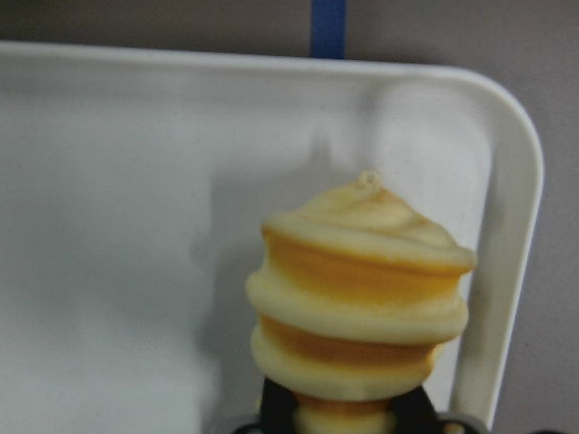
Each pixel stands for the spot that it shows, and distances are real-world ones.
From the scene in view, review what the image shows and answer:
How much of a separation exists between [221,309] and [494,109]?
10.4 centimetres

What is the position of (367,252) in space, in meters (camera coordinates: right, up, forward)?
(0.018, -0.008, 0.112)

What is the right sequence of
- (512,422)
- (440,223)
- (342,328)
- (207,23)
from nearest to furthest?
(342,328)
(207,23)
(440,223)
(512,422)

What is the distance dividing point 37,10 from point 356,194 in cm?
9.8

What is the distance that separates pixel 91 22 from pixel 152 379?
113mm

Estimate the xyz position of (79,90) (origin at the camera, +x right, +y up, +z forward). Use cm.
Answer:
(-5.8, 3.5, 13.4)

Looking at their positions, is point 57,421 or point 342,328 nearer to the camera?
point 342,328

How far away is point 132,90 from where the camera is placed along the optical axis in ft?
0.444

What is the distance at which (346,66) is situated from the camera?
0.129 meters

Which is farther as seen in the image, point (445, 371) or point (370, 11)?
point (445, 371)

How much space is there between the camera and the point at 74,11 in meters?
0.130

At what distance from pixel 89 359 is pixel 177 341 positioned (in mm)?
30

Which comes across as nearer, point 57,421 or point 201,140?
point 201,140

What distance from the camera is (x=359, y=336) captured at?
0.368 feet

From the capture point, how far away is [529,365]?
174 mm

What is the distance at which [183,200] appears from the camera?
0.479 ft

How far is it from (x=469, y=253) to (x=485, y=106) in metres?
0.044

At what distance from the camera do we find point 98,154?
0.140 meters

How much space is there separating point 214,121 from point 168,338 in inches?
2.86

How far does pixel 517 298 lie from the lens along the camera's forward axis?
15.3 cm

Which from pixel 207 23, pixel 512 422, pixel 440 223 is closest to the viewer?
pixel 207 23

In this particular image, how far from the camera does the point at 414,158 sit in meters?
0.146

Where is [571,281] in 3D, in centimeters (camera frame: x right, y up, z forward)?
(9.8, -2.2, 16.4)
